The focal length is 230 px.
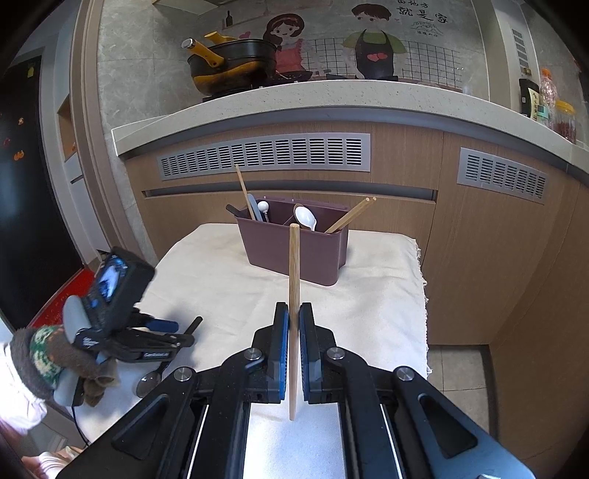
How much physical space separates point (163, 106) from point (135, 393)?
1.00 metres

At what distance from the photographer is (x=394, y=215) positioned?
1.498 feet

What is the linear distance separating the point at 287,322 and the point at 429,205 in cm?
44.7

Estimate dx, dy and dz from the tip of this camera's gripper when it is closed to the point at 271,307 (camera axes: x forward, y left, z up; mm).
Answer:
(215, 35, -52)

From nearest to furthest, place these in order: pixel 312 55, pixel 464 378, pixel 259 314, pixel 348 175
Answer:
pixel 259 314, pixel 348 175, pixel 464 378, pixel 312 55

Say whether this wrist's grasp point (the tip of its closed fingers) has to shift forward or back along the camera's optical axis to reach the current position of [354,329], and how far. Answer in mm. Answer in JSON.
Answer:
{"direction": "forward", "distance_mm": 159}

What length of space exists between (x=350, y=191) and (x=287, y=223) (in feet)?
0.56

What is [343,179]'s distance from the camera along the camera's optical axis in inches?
17.83

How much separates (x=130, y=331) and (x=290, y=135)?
44.3 cm

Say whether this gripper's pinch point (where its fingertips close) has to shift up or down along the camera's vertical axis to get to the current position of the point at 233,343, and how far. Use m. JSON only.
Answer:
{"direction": "down", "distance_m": 0.094}

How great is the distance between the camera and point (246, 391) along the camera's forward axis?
0.06 m

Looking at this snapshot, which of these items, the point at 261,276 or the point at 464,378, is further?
the point at 464,378

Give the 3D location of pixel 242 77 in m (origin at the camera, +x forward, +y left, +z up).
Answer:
(0.542, 0.160, 0.537)

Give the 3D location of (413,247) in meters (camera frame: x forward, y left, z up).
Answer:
(0.423, -0.249, 0.005)

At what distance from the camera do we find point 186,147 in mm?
515

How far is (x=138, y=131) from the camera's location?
19.37 inches

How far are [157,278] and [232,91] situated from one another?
60.8cm

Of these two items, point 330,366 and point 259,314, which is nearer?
point 330,366

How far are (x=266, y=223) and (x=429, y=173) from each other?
33.9 cm

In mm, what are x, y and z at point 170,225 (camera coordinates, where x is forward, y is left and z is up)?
(701, 425, 85)

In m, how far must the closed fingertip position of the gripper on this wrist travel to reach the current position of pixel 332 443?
0.17

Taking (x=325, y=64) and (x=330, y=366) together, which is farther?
(x=325, y=64)

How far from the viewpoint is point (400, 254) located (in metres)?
0.40

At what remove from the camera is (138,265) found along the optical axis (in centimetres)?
17.9

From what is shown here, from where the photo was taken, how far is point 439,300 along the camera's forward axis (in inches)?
21.01

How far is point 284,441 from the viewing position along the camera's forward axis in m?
0.17

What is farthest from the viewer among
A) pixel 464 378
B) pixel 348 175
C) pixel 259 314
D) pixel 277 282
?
pixel 464 378
